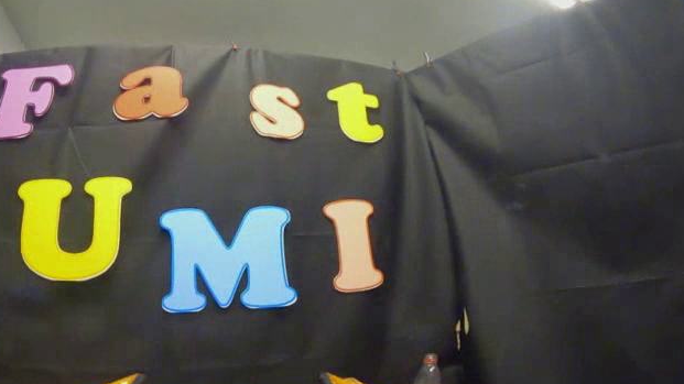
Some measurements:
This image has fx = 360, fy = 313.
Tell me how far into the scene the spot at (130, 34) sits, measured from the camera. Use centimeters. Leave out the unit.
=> 153
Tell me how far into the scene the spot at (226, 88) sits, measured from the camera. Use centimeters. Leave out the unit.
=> 111
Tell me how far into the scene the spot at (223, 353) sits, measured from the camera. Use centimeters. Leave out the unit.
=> 76
